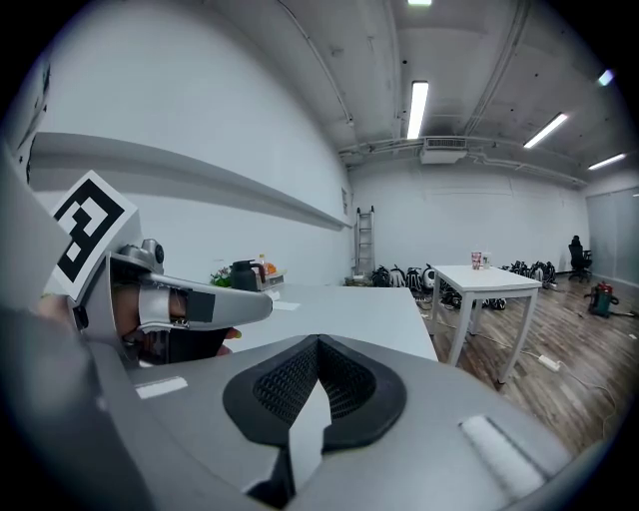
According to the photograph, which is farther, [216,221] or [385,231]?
[385,231]

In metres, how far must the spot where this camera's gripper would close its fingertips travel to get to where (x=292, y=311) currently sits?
0.533

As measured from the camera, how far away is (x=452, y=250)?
8.754 feet

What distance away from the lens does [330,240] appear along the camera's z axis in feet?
8.112

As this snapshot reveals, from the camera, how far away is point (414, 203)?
2.976 m

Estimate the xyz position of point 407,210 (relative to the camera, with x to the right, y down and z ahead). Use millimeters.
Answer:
(1980, -1068, 3062)

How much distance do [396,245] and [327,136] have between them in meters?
2.649

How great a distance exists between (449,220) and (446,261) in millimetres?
924

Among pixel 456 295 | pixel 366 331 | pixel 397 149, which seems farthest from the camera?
pixel 397 149

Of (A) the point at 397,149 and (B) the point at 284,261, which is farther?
(A) the point at 397,149

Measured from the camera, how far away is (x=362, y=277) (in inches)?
105.10

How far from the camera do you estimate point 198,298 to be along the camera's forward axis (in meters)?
0.073

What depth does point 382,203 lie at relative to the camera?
10.826 ft

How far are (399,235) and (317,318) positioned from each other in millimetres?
3288

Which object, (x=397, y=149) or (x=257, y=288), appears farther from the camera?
(x=397, y=149)

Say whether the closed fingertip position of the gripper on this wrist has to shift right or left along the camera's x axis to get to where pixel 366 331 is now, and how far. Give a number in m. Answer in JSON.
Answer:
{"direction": "right", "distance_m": 0.148}

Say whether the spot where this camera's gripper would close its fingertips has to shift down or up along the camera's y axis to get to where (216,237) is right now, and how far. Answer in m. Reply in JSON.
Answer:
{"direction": "up", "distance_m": 0.170}

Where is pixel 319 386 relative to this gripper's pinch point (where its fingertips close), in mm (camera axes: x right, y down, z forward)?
(4, 193, 128)

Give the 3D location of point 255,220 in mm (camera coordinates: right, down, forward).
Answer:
(-485, -276, 1054)

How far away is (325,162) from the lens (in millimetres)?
2092

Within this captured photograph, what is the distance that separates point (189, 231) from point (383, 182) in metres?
3.794

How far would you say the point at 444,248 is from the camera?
9.013 ft

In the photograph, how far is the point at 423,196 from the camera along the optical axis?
9.427 feet

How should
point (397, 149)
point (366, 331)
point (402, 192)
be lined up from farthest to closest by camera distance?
1. point (402, 192)
2. point (397, 149)
3. point (366, 331)

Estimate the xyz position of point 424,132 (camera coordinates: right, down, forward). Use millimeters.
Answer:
(2125, -2546, 2175)

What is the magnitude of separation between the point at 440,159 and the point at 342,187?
7.587ft

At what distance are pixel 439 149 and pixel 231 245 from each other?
151.93 inches
